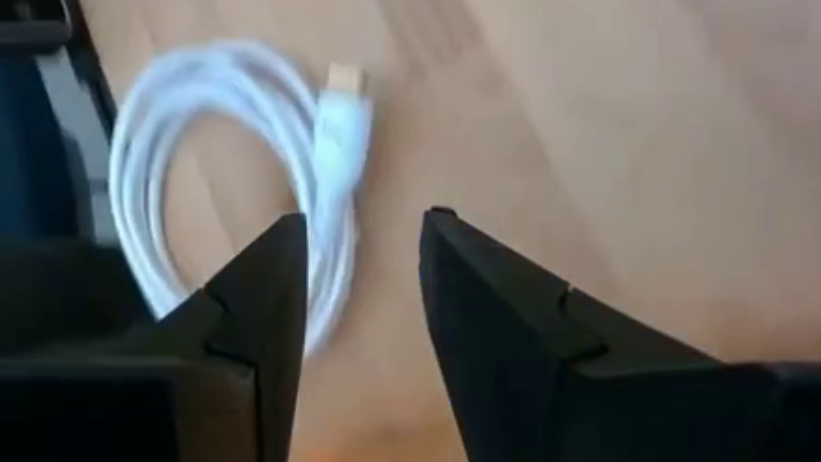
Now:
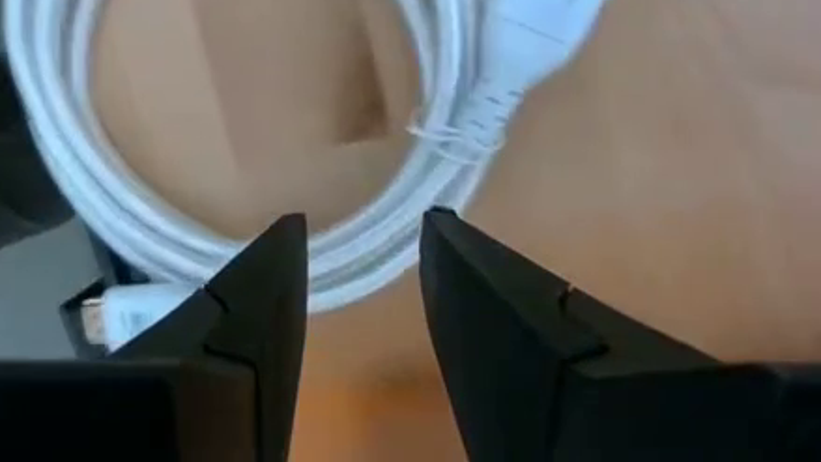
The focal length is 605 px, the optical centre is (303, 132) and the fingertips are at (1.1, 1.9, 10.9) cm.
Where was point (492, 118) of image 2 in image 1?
[332, 210]
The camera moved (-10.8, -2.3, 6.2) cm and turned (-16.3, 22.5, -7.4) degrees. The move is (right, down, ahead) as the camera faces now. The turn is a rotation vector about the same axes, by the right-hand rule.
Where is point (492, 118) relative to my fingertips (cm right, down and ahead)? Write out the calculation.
Match in image 1: (332, 210)
Lens distortion: small
Corrected for the turn = (332, 210) rotated by (16.3, -22.5, 7.4) degrees = (85, 21)
Shift in x = 85 − 492 = -407 px
Pixels from centre = 85 − 303 = -218 px
Depth = (focal length × move right − pixels from centre × move ahead) / shift = (605 × (-10.8) − (-218) × 6.2) / (-407) = (-6534 − (-1351.6)) / (-407) = -5182.4 / (-407) = 12.7 cm
Right of the camera = (x − centre x) × depth / focal length = (492 − 303) × 12.7 / 605 = 4.0 cm
Down from the camera = (y − centre y) × depth / focal length = (118 − 132) × 12.7 / 605 = -0.3 cm
Offset = (right, down, depth) − fingertips = (4.0, -0.3, 12.7) − (1.1, 1.9, 10.9) = (2.9, -2.2, 1.8) cm
Would the fingertips close on that exact spot? no
